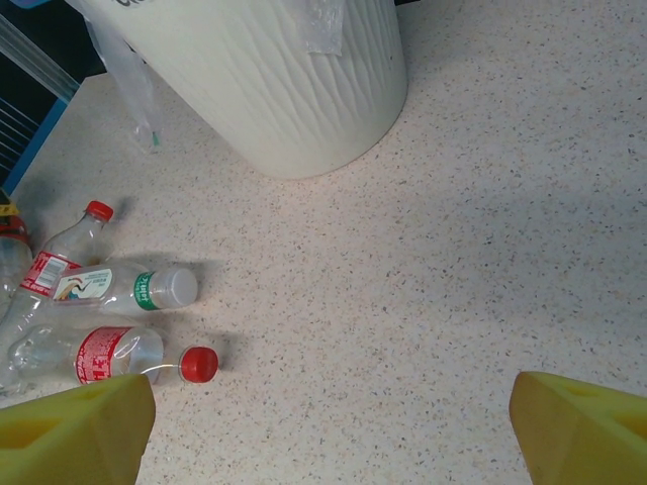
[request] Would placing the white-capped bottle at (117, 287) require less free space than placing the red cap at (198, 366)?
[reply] No.
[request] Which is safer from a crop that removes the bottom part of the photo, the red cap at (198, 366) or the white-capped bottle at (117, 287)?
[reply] The white-capped bottle.
